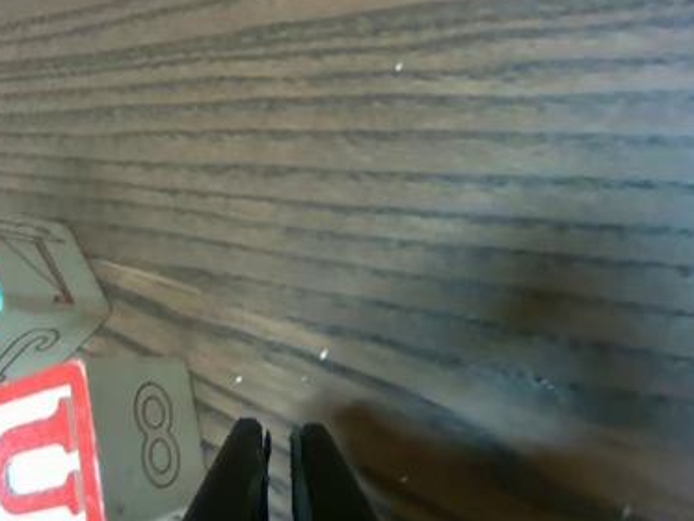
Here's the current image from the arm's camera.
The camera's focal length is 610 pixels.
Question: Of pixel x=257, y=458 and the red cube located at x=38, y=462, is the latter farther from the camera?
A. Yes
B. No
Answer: A

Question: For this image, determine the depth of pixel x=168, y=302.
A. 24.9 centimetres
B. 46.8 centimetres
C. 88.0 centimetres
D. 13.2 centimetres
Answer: D

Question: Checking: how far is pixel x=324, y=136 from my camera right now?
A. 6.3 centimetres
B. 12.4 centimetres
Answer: B

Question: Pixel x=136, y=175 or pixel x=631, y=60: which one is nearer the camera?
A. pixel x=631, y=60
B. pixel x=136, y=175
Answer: A

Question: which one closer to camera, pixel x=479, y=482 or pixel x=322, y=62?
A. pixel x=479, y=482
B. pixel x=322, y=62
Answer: A

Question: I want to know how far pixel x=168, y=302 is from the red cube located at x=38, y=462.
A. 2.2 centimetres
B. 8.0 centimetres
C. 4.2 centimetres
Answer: C

